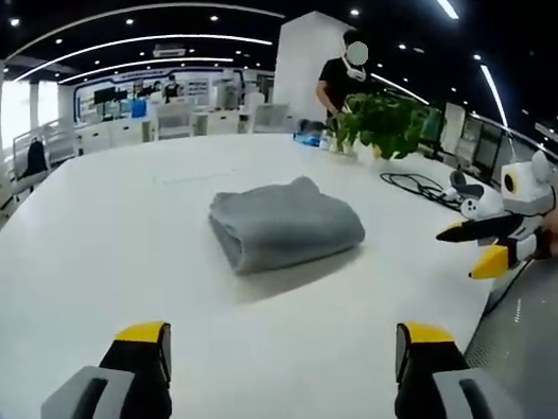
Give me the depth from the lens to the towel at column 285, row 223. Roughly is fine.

The depth is 25 cm.

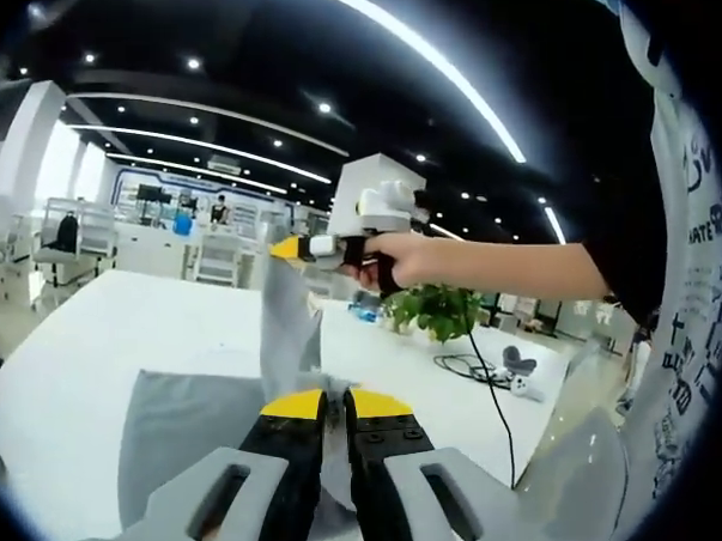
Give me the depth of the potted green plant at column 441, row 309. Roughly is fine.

The depth is 87 cm.

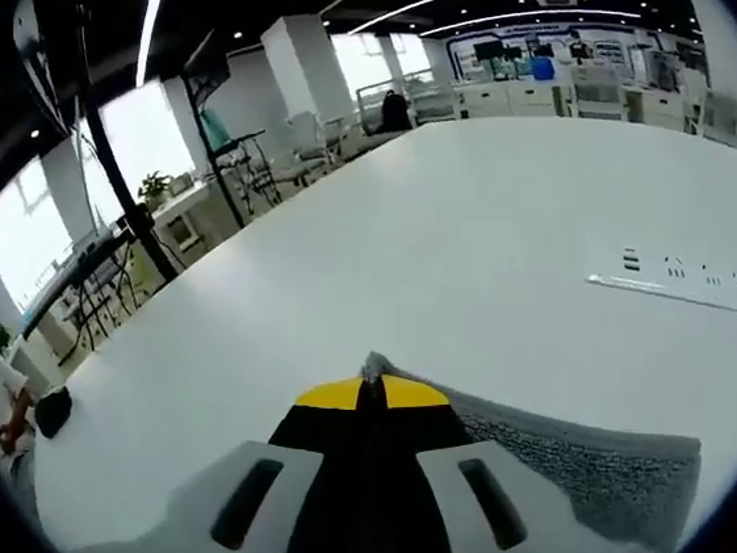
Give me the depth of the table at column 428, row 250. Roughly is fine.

The depth is 22 cm.

